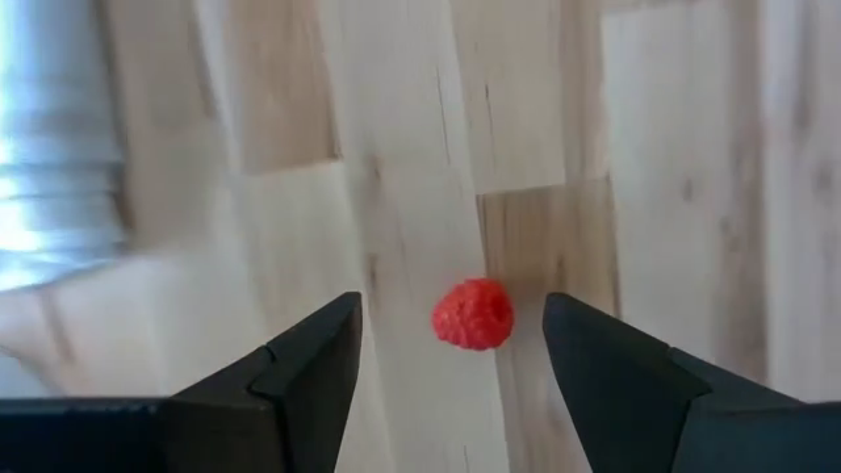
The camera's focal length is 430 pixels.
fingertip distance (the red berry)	2.3 cm
